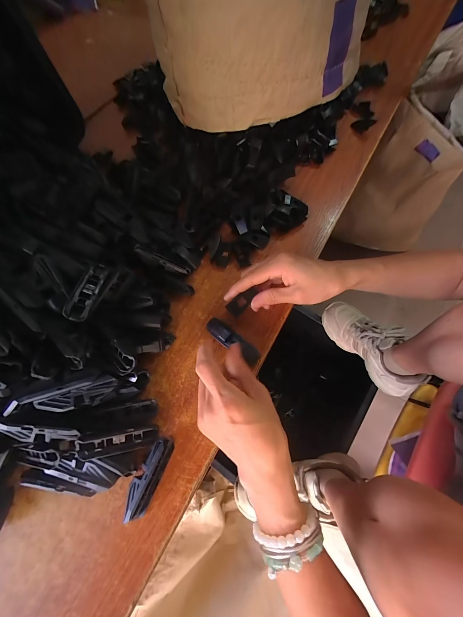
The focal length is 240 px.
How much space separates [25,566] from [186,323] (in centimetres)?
27.1

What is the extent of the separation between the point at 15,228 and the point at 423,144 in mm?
809

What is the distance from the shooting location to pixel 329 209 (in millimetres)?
356

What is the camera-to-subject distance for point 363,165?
38.6cm

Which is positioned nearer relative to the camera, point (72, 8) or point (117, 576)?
point (117, 576)

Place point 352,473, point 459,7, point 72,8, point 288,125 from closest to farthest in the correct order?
point 288,125
point 352,473
point 72,8
point 459,7

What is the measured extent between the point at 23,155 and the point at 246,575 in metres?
0.98

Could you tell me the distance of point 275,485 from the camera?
0.21m

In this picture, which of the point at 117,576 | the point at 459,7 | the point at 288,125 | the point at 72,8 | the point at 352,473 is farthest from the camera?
the point at 459,7

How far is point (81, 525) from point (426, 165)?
907mm

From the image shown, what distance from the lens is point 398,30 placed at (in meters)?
0.52

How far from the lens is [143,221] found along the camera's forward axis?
32.4 cm

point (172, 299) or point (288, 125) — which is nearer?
point (172, 299)

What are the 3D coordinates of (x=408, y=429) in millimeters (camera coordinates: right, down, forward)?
(378, 258, 504)

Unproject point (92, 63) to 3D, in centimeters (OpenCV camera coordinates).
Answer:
(-33.6, -59.5, 58.3)

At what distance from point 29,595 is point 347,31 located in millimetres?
737

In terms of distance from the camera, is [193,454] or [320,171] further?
[320,171]

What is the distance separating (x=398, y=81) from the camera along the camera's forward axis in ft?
1.51

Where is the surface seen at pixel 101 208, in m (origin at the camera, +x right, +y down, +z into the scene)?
(-0.157, -0.121, 0.293)

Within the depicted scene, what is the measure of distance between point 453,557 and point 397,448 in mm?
405

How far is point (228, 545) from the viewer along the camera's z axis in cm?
65.8

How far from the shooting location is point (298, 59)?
303 millimetres

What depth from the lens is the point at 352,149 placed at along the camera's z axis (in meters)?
0.39
